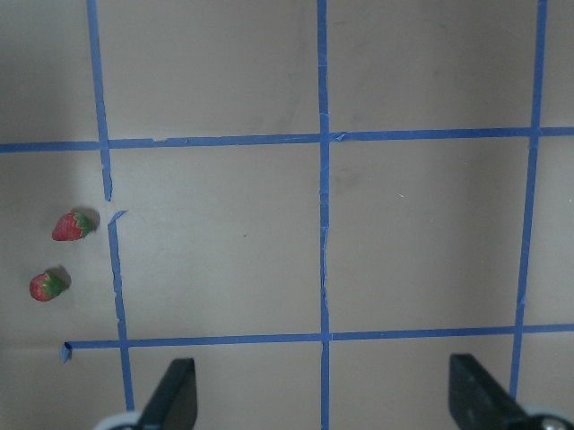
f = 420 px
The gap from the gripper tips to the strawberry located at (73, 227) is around 38.1 centimeters.
